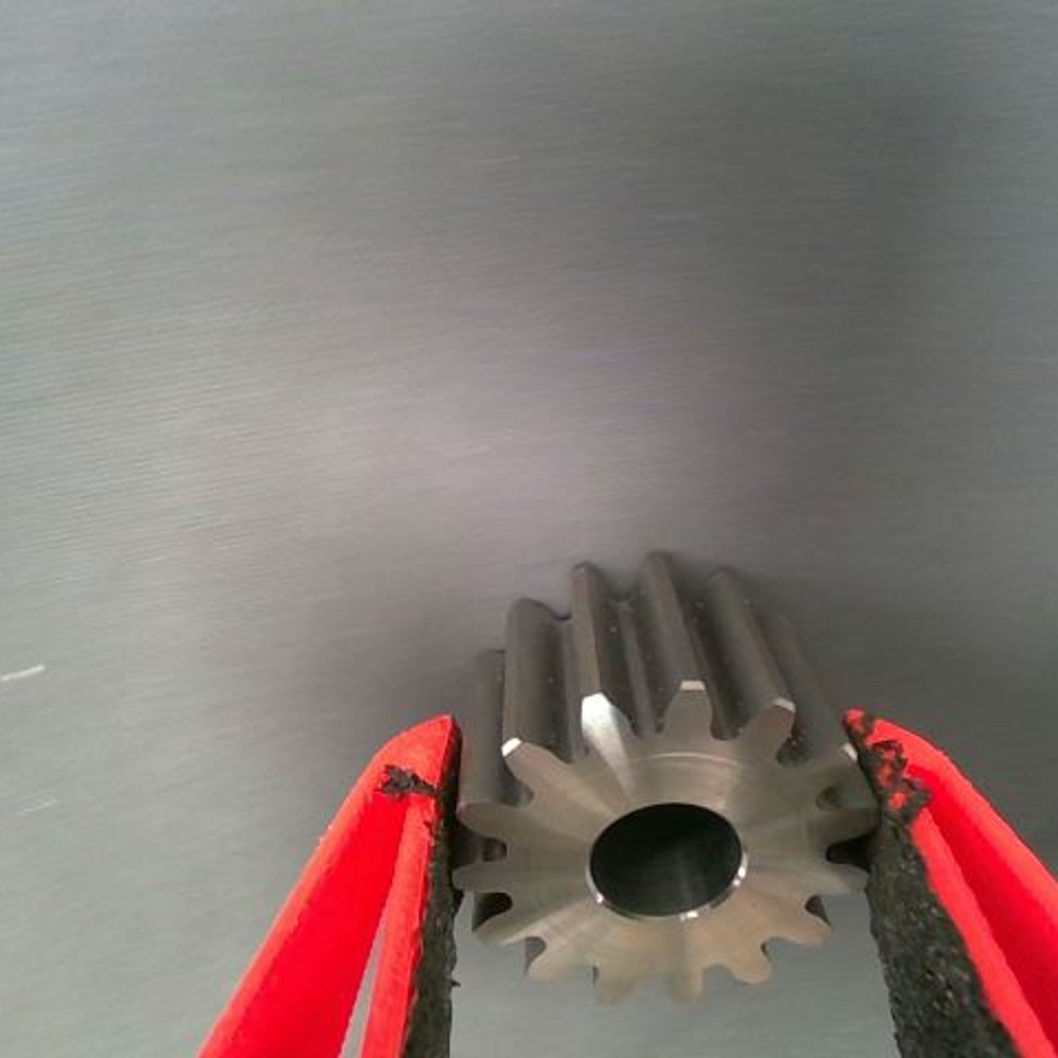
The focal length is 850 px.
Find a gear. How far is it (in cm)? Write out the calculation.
Location: (666, 847)
Opposite edges: (463, 767), (866, 790)
Span in the image = sqrt((866 - 463)^2 + (790 - 767)^2) = 404 px
Actual span ≈ 3.9 cm
Depth = focal length * actual span / span in the image = 850 * 3.9 / 404 = 8.2 cm
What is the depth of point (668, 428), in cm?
9.1
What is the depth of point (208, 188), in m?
0.08
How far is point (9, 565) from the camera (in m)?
0.09
